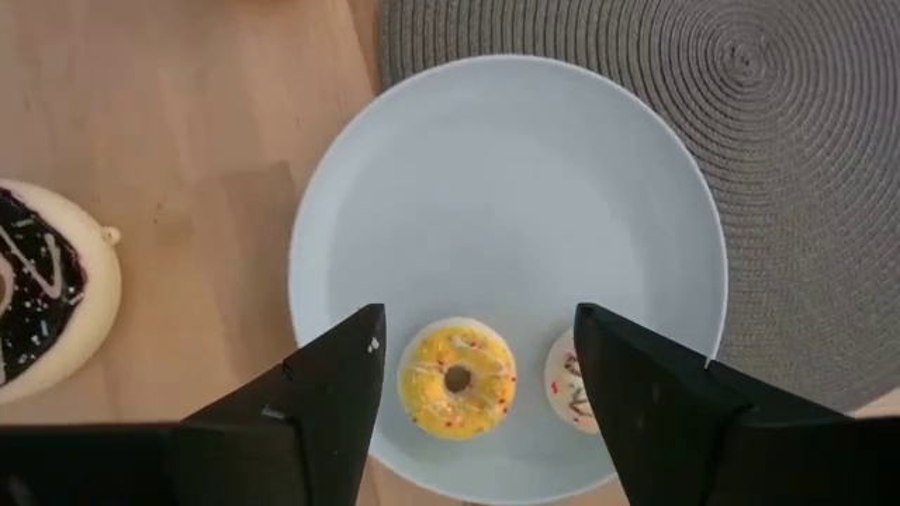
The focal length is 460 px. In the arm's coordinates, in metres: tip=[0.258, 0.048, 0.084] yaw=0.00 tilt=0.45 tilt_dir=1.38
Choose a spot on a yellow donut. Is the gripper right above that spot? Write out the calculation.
Yellow donut: at (457, 380)
Going straight down, the gripper lands at: (452, 313)
Gap right in the picture: about 0.002 m
Gap up in the picture: about -0.029 m
Picture right, in the arm's axes = (cos(yaw), sin(yaw)) = (cos(0.00), sin(0.00)) = (1.000, 0.000)
Picture up, in the arm's axes = (-sin(yaw), cos(yaw)) = (0.000, 1.000)
Move = gap right * picture right + gap up * picture up = 0.002 * (1.000, 0.000) + (-0.029) * (0.000, 1.000) = (0.002, -0.029) m
Goal = tip + move = (0.258, 0.048) + (0.002, -0.029) = (0.260, 0.019) m
Distance to move = sqrt(0.002^2 + (-0.029)^2) = 0.029 m
Lined up (within 0.02 m)? 0.029 >= 0.02, so no
